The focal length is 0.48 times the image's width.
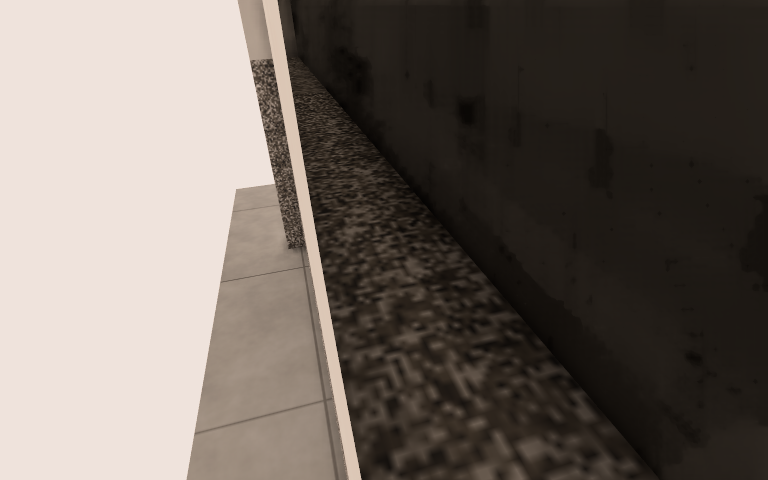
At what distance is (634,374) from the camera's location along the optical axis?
0.10 metres

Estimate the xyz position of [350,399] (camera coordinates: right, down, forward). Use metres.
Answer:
(-0.011, 0.053, 0.127)

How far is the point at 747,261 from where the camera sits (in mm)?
72

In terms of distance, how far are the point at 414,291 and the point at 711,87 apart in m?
0.12

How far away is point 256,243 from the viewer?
1.60 m

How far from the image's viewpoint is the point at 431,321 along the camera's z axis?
157 millimetres

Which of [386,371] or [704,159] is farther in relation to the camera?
[386,371]

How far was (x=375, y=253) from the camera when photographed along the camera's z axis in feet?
0.67

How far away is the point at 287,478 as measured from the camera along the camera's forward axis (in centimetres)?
77.9

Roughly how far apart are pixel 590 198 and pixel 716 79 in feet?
0.13

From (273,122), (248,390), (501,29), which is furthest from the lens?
(273,122)

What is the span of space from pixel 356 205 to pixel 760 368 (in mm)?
209

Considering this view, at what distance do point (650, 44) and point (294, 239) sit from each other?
151.1 centimetres

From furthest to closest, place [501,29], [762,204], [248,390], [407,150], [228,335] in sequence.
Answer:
1. [228,335]
2. [248,390]
3. [407,150]
4. [501,29]
5. [762,204]

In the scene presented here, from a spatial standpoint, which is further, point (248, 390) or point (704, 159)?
point (248, 390)

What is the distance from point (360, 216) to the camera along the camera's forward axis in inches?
9.47

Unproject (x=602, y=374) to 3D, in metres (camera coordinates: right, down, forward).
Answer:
(0.067, 0.041, 0.116)

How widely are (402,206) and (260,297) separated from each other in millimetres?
1145

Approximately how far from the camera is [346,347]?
0.15 m

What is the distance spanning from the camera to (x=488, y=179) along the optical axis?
6.43 inches

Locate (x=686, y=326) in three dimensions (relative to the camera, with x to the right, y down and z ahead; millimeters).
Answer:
(69, 20, 87)

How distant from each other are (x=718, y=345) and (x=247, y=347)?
1152mm
